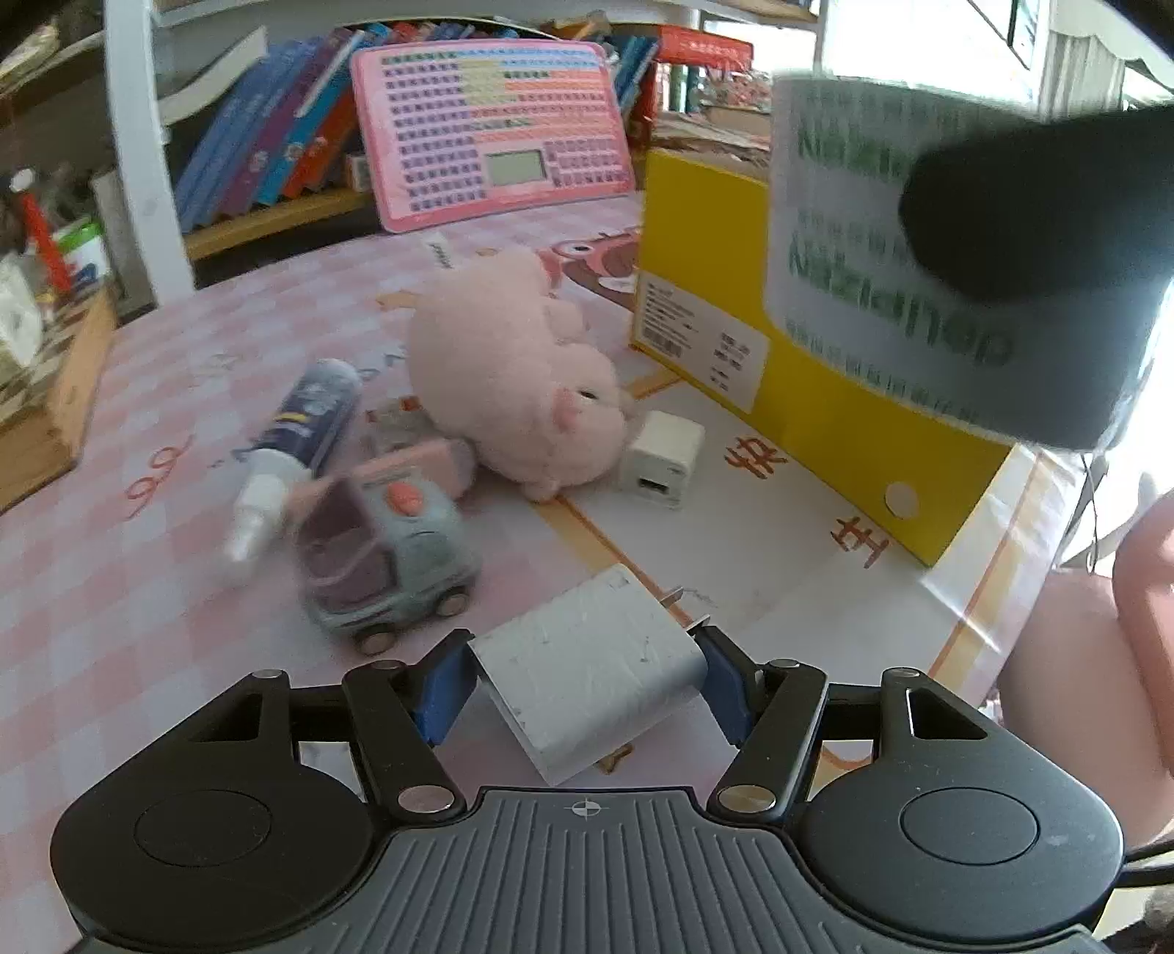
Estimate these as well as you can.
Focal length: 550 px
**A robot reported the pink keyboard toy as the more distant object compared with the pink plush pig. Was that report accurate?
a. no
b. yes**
b. yes

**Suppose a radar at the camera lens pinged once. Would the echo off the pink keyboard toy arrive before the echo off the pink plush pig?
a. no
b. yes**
a. no

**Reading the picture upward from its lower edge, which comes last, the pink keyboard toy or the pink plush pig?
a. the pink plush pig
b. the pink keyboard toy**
b. the pink keyboard toy

